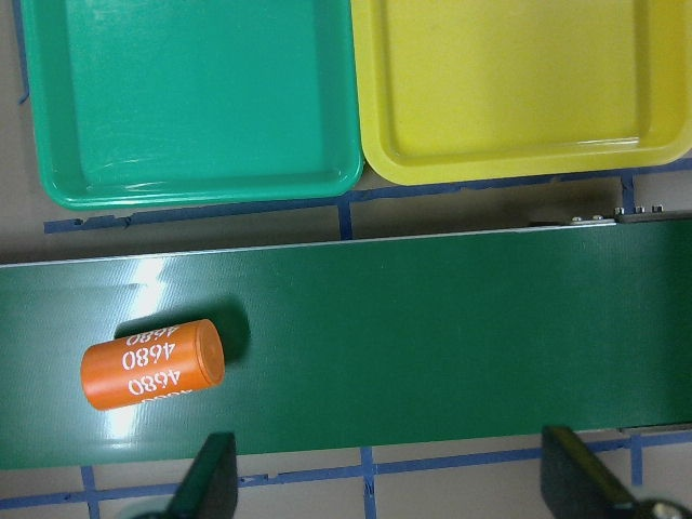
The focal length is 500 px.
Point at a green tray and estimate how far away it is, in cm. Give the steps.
Pixel: (174, 102)
Opposite edges: (32, 106), (354, 88)
Apparent size = sqrt((354 - 32)^2 + (106 - 88)^2) = 323 px
Real size: about 24.8 cm
Distance from the camera = focal length * real size / apparent size = 500 * 24.8 / 323 = 38.4 cm
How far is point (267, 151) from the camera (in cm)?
40.8
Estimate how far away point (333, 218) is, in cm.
41.6
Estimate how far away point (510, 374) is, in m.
0.359
